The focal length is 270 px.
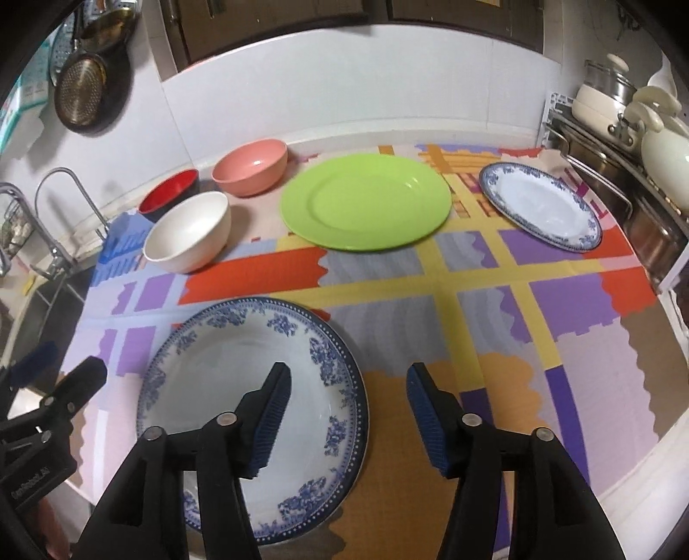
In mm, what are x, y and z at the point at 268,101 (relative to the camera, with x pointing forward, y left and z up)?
(336, 132, 319)

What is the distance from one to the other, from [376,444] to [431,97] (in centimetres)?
49.8

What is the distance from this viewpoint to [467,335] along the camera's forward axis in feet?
0.676

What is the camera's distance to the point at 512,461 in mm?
60

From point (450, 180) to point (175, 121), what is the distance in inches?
18.93

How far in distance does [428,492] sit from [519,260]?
243 mm

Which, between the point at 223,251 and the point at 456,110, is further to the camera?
the point at 456,110

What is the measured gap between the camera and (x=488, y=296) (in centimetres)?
22.6

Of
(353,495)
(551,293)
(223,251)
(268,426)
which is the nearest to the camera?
(268,426)

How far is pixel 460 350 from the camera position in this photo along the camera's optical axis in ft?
0.654

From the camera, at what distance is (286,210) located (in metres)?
0.305

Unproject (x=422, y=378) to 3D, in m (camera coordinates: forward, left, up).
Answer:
(0.100, -0.029, -0.033)

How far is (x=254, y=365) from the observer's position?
0.204m

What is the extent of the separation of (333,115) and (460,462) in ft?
1.555

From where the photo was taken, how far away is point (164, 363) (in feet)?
0.671

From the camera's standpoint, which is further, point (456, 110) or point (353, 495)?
point (456, 110)

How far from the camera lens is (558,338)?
18.8 centimetres

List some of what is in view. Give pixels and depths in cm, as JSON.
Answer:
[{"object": "large blue-patterned plate", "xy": [241, 374], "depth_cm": 20.0}, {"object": "mat", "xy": [473, 310], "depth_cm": 21.9}, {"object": "white bowl", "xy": [189, 232], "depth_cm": 31.3}]
